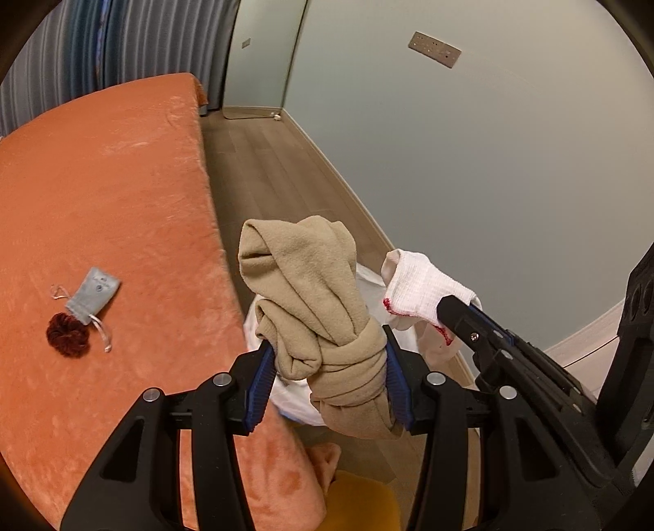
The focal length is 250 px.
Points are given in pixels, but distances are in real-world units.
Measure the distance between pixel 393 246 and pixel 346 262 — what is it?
110.6 cm

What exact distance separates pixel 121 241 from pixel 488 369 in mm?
500

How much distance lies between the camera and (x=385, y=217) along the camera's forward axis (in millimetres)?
1168

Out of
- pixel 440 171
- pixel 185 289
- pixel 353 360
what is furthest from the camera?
pixel 440 171

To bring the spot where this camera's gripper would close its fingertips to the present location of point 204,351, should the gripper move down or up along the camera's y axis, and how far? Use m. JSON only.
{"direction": "down", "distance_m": 0.080}

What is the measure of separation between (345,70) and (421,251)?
106.1 cm

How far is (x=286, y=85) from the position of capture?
1617 millimetres

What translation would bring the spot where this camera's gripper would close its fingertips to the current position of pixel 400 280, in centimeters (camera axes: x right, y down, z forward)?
(4.8, -2.5, 3.1)

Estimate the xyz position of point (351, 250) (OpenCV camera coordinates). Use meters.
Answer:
(0.010, -0.007, 0.111)

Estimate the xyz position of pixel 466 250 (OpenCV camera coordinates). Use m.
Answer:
(0.515, -0.056, 0.839)

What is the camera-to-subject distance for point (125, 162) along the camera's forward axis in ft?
1.396

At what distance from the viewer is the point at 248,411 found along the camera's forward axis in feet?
0.213

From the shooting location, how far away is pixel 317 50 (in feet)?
3.925

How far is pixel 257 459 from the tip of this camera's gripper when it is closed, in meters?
0.241

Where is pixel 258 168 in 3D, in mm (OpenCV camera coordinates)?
(-395, -551, 1319)

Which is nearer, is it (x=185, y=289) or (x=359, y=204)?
(x=185, y=289)

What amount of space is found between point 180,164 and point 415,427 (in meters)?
0.620

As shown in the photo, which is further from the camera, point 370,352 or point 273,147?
point 273,147

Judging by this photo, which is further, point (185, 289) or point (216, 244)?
point (216, 244)

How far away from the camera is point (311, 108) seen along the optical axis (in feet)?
4.696

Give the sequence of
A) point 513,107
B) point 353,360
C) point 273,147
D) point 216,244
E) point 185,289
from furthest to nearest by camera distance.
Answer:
point 273,147
point 513,107
point 216,244
point 185,289
point 353,360

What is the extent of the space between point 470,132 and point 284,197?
3.008ft

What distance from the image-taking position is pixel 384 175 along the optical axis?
110.1 cm

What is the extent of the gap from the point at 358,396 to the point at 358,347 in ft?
0.073

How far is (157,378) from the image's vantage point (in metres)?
0.244

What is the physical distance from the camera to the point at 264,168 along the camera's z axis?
1330 millimetres

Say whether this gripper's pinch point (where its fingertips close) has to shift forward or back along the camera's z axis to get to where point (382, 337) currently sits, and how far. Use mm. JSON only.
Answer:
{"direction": "back", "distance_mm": 32}
